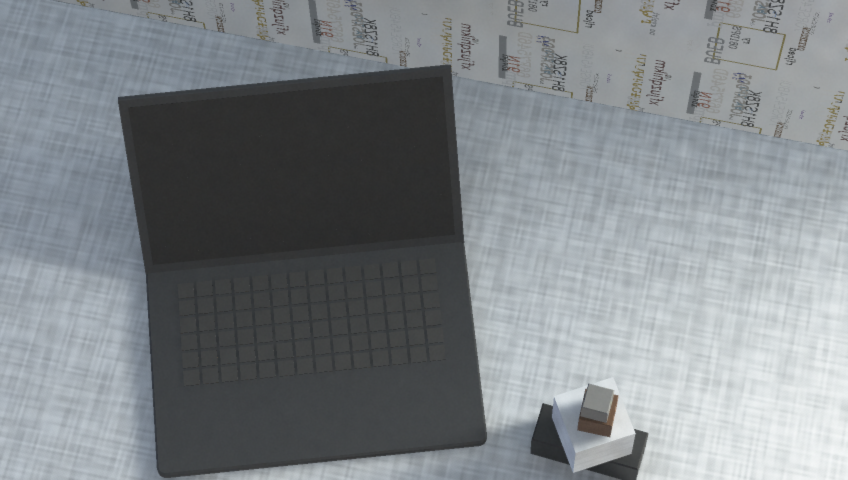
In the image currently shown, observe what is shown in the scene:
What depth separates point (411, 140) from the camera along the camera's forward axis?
229.6 cm

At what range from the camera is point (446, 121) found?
228.8 cm

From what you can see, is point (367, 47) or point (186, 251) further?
point (367, 47)

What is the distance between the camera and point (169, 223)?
2325 mm

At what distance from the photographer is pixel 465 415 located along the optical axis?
89.98 inches

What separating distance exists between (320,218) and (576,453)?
1.216ft

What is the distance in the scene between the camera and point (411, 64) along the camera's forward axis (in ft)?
8.640

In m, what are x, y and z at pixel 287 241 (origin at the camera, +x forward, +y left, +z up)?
(2.346, 0.139, -0.002)

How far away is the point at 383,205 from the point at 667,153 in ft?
1.020

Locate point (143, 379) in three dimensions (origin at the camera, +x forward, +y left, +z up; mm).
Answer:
(2320, 282, -140)

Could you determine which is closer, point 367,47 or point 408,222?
point 408,222

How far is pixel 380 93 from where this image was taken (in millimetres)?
2266

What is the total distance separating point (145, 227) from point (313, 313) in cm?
19.0

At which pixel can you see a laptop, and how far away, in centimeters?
(304, 270), 235.2 centimeters

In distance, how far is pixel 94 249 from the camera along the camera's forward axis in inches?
93.66

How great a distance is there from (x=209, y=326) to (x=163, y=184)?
151 mm

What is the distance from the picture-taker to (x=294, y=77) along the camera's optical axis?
245.6cm
